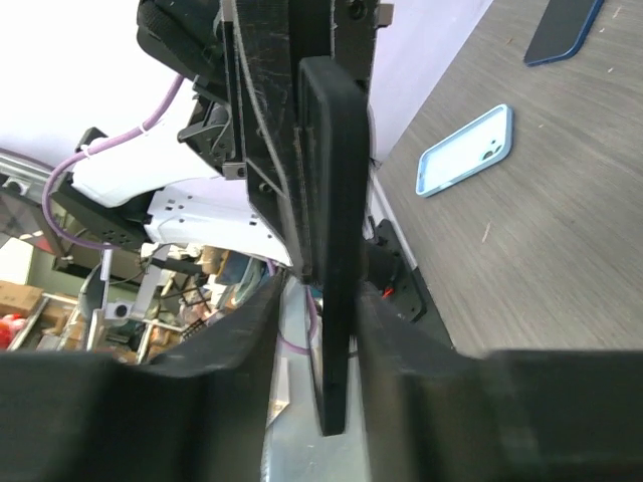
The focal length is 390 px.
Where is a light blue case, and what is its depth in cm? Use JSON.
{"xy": [465, 151], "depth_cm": 51.0}
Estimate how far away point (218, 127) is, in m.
0.300
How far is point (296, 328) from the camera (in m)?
0.792
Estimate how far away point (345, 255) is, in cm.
11.8
